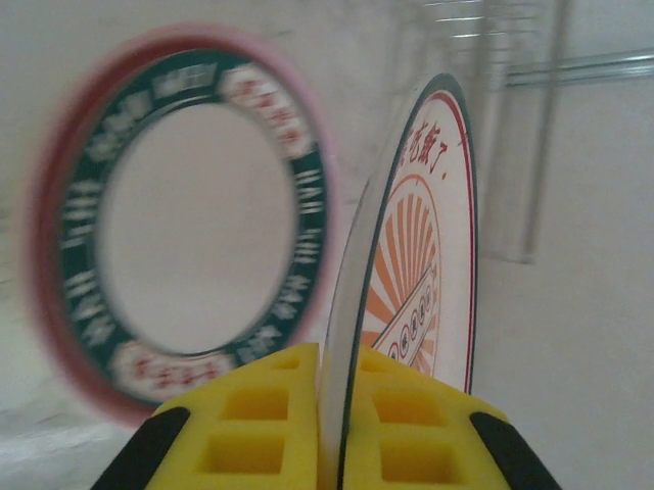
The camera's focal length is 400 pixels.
Query: what depth is point x=307, y=225 at
a. 151 mm b. 276 mm c. 83 mm
Result: b. 276 mm
Query: Judging from the image, how far is point x=445, y=30 from point x=623, y=135?
a. 1405 mm b. 610 mm c. 402 mm d. 926 mm
Result: c. 402 mm
Query: Looking at this photo, what's the depth of point x=555, y=304?
a. 142 mm b. 667 mm c. 307 mm d. 1447 mm
Result: b. 667 mm
Query: Compute the norm of the vector from point x=112, y=361 to point x=427, y=384.
a. 312 mm b. 149 mm c. 103 mm d. 216 mm
Result: b. 149 mm
Query: How far away from the viewer does point x=112, y=361 sit?
a. 170 mm b. 347 mm
Result: a. 170 mm
Query: Please compare point x=445, y=30 and point x=623, y=135 and say which is nearer to the camera.
a. point x=623, y=135 b. point x=445, y=30
Result: b. point x=445, y=30
Query: How far off is point x=427, y=384 from whoever took this picture?
a. 304 mm b. 72 mm c. 148 mm d. 35 mm
Result: b. 72 mm
Query: Work out how far point x=224, y=425 is from the camera's viewpoint.
a. 60 mm b. 32 mm
Result: a. 60 mm
